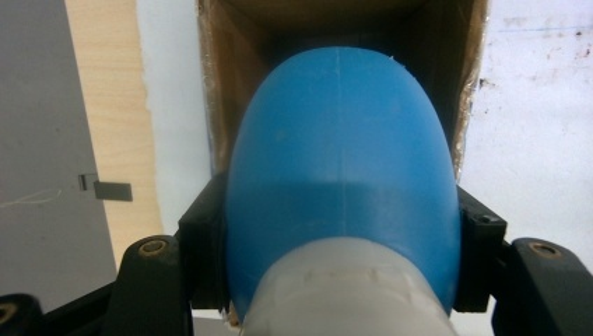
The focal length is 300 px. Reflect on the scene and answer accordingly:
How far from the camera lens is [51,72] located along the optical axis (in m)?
0.999

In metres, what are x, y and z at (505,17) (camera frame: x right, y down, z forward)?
(0.167, -0.121, 0.241)

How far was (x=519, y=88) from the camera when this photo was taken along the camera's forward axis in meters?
0.252

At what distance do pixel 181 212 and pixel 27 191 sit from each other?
1194mm

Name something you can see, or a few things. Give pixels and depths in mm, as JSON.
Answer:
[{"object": "blue bottle", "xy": [341, 161], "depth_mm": 70}, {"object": "box", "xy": [231, 84], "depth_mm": 136}]

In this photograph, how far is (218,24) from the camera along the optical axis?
119 millimetres

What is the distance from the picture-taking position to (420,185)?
0.071 metres

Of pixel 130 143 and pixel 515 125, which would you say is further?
pixel 130 143

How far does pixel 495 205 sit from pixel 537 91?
0.338 ft

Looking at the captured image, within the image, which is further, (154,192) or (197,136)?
(154,192)

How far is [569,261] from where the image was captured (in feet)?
0.208

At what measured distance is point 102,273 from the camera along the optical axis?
1182 mm

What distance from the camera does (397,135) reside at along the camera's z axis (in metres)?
0.074

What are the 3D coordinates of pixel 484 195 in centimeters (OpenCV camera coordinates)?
(17.3, 2.5, 27.7)

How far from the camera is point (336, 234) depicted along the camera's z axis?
0.065m

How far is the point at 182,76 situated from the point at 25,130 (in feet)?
3.786

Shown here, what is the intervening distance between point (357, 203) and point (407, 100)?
32 mm

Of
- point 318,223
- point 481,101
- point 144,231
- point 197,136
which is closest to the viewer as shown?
point 318,223
